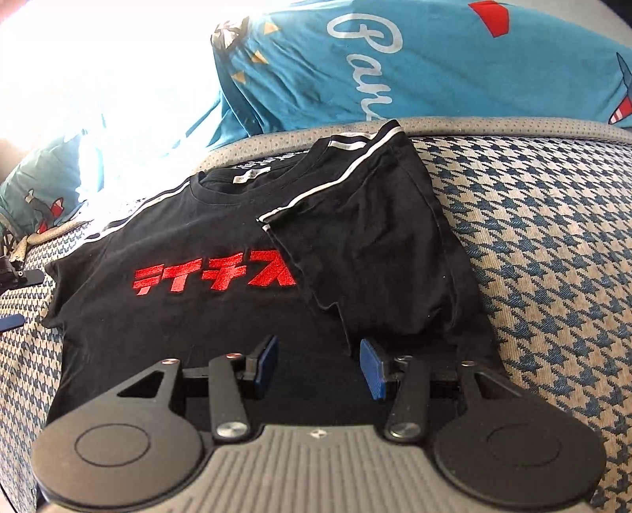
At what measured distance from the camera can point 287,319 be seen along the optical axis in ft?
0.644

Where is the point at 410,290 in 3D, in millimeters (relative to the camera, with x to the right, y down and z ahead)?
(60, 10, 185)

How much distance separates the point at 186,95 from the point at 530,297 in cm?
42.5

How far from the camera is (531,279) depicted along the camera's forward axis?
0.567 ft

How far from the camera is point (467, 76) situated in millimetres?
259

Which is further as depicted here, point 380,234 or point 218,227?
point 218,227

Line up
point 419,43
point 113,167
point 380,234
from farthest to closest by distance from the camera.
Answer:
point 113,167 → point 419,43 → point 380,234

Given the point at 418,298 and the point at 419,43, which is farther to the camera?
the point at 419,43

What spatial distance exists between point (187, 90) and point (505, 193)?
0.381m

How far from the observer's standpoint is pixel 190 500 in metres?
0.035

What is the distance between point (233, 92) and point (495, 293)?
341mm

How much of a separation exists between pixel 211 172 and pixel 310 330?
0.735ft

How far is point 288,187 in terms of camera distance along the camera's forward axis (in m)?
0.267

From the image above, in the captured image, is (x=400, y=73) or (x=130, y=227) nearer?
(x=400, y=73)

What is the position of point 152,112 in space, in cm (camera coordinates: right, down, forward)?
(-22.7, -22.2, 31.4)

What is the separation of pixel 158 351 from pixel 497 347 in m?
0.241

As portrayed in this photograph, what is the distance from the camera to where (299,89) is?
0.295 metres

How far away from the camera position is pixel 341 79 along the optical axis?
28.6 centimetres

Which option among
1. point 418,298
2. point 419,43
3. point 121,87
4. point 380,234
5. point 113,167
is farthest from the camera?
point 113,167

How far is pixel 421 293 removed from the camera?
18.2 cm

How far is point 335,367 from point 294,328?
0.126 feet

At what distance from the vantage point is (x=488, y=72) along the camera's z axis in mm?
250

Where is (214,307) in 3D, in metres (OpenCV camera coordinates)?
(-0.079, 0.026, 0.214)
